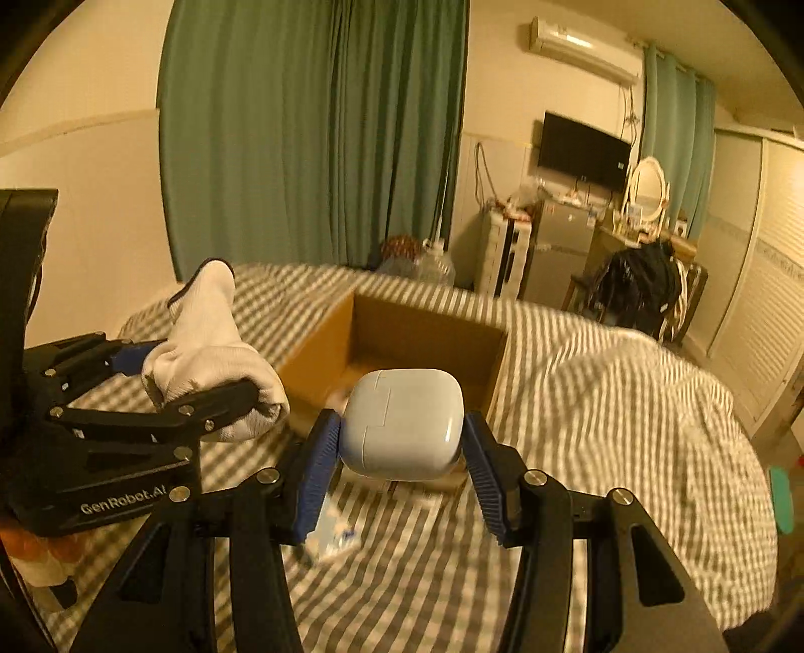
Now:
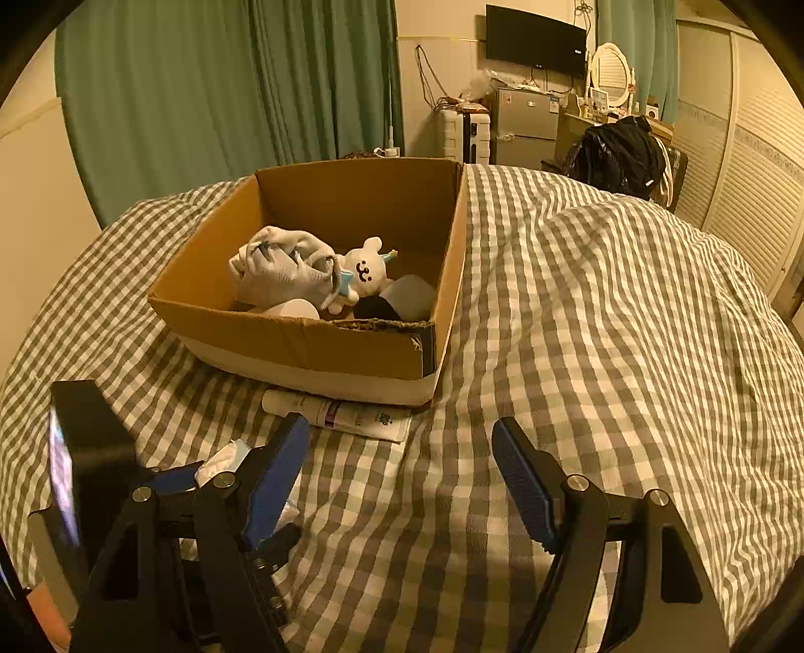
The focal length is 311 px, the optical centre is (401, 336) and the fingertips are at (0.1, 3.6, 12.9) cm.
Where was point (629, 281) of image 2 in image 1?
[605, 423]
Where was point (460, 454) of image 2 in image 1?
[474, 522]
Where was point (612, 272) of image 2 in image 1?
[592, 417]
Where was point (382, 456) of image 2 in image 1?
[423, 517]
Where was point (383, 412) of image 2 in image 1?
[425, 491]
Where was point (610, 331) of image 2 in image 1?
[577, 461]
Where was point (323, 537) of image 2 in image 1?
[383, 558]
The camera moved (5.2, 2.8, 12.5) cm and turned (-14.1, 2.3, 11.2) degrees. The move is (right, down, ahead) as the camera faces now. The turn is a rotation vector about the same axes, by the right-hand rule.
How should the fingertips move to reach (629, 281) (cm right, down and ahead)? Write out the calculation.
Match in image 1: (605, 423)
Lens distortion: too large to triangulate
Depth ≈ 22.6 cm
Right of the camera ≈ 21.0 cm
Down from the camera ≈ -5.1 cm
Offset = (right, down, depth) - fingertips = (21.0, -5.1, 22.6) - (0.1, 3.6, 12.9) = (20.9, -8.7, 9.7) cm
Between the fingers? no
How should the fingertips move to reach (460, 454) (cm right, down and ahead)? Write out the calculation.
Match in image 1: (474, 522)
Lens distortion: too large to triangulate
Depth ≈ 16.2 cm
Right of the camera ≈ 3.3 cm
Down from the camera ≈ 6.6 cm
Offset = (right, down, depth) - fingertips = (3.3, 6.6, 16.2) - (0.1, 3.6, 12.9) = (3.2, 3.0, 3.3) cm
Between the fingers? no
